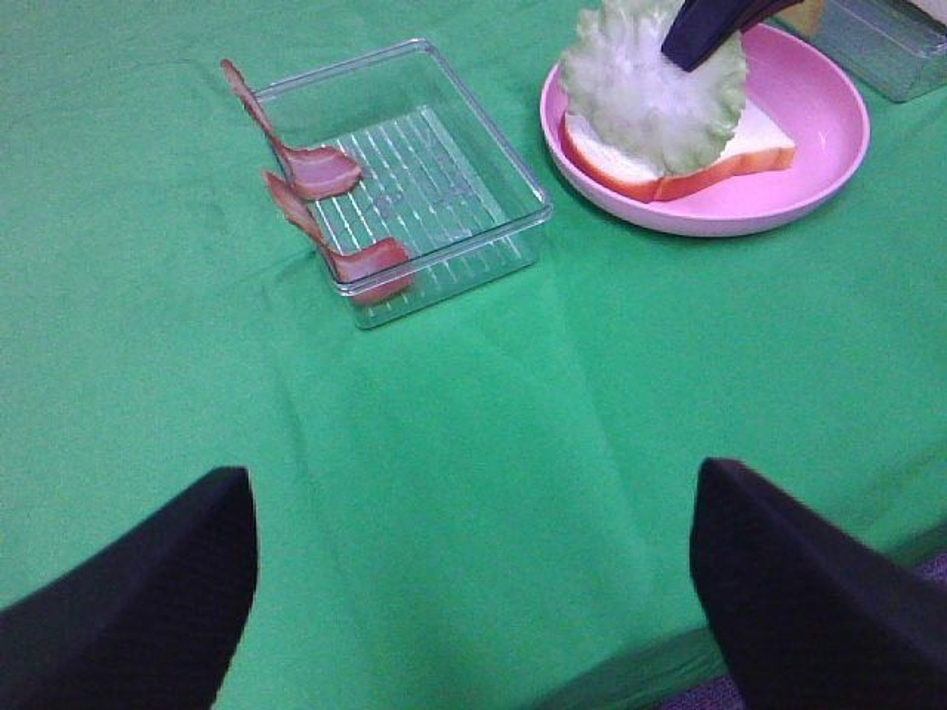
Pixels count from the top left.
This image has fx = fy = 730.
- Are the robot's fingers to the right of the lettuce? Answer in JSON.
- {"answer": false}
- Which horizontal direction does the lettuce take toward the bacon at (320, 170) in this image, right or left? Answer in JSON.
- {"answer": "left"}
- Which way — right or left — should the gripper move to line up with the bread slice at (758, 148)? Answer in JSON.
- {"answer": "right"}
